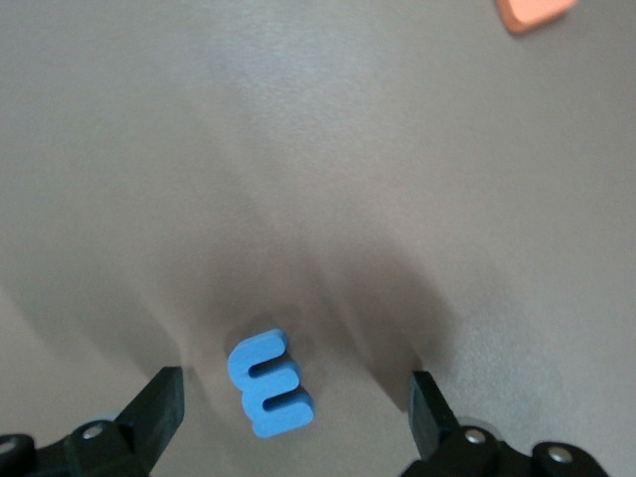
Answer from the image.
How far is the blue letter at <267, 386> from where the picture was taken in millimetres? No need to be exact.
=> about 143 mm
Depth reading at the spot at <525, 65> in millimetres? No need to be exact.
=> about 131 mm
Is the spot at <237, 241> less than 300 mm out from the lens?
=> yes
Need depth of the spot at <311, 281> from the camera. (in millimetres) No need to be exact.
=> about 145 mm
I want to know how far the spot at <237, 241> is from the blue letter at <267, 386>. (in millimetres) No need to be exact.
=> about 55 mm
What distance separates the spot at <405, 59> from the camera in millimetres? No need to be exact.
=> about 133 mm
